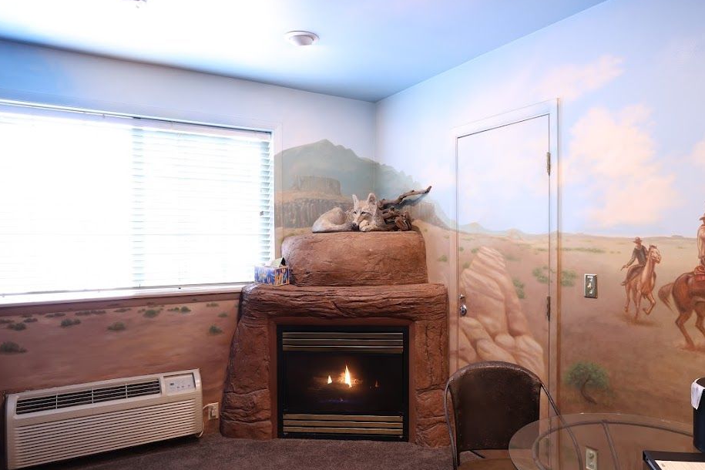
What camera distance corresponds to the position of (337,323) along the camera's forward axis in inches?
134

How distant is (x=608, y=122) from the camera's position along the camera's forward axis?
7.77ft

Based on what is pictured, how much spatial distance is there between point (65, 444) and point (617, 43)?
12.8 ft

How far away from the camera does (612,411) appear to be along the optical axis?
2.33m

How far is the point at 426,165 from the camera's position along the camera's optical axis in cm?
374

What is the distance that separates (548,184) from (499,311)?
89 centimetres

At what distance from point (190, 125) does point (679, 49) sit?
319 centimetres

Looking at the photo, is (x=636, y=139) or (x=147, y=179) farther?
(x=147, y=179)

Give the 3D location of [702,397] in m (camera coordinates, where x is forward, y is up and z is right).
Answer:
(1.47, -0.54, 1.16)

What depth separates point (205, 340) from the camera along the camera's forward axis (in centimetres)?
368

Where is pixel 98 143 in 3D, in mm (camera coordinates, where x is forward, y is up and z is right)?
(3535, 626, -1730)

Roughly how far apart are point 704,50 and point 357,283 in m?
2.45

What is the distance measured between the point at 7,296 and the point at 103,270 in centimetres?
54

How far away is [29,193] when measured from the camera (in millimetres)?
3356

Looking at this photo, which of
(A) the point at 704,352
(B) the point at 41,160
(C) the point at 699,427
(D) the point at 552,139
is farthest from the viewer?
(B) the point at 41,160

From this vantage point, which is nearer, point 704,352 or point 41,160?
point 704,352

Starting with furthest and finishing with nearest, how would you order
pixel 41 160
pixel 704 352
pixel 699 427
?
pixel 41 160 > pixel 704 352 > pixel 699 427

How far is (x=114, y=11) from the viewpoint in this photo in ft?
9.09

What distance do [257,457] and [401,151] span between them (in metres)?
2.54

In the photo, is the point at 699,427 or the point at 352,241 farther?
the point at 352,241

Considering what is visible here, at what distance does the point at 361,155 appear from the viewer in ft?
14.3

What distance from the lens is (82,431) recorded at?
3152 millimetres

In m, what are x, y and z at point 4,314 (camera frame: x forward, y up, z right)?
(3.15, -0.49, -2.09)
